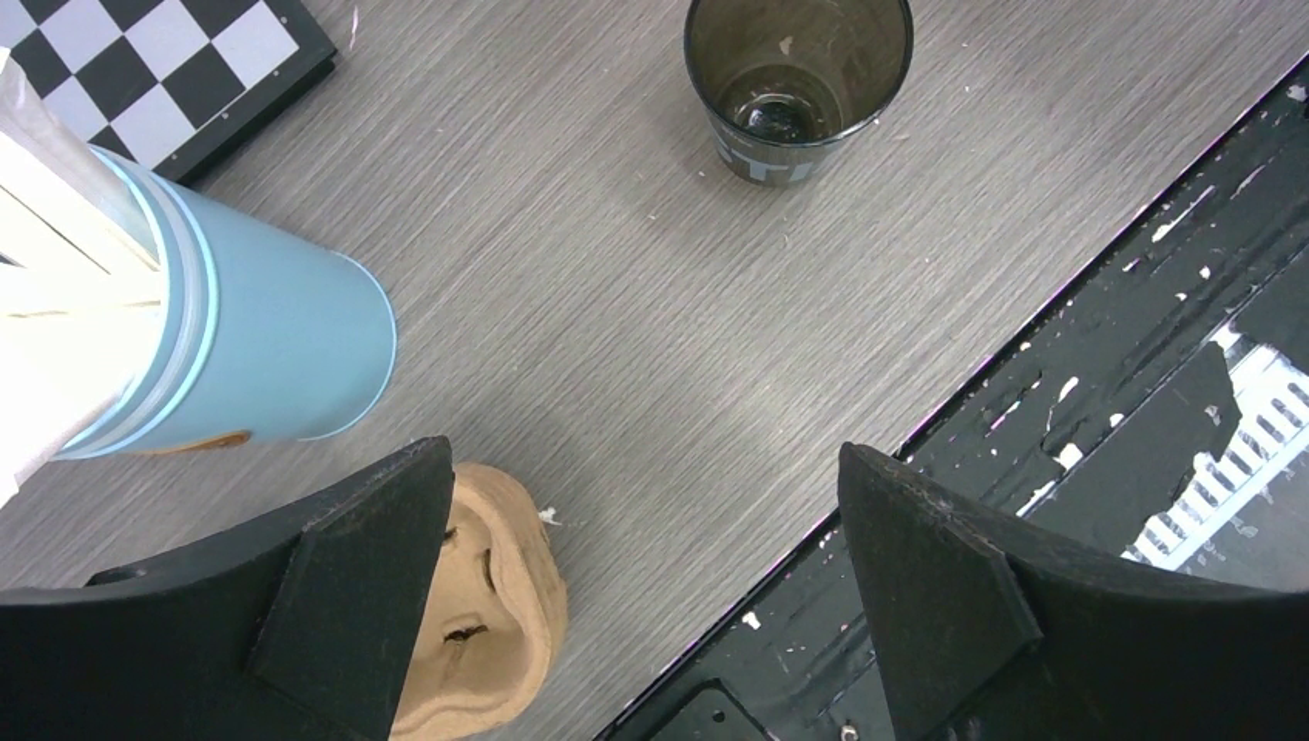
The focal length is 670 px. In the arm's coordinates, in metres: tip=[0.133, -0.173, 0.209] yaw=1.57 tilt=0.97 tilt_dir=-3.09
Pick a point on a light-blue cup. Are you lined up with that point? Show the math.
Light-blue cup: pixel (270, 363)
Going straight down, the gripper lands at: (674, 447)
Error right in the image ≈ -0.156 m
Error up in the image ≈ 0.033 m
Image right, in the arm's axes = (cos(yaw), sin(yaw)) = (cos(1.57), sin(1.57)) = (0.001, 1.000)
Image up, in the arm's axes = (-sin(yaw), cos(yaw)) = (-1.000, 0.001)
Move = error right · image right + error up · image up = -0.156 · (0.001, 1.000) + 0.033 · (-1.000, 0.001) = (-0.033, -0.156) m
Goal = tip + move = (0.133, -0.173) + (-0.033, -0.156) = (0.100, -0.329) m
Length of the move = √((-0.033)² + (-0.156)²) = 0.159 m
Lined up (within 0.02 m)? 0.159 ≥ 0.02, so no
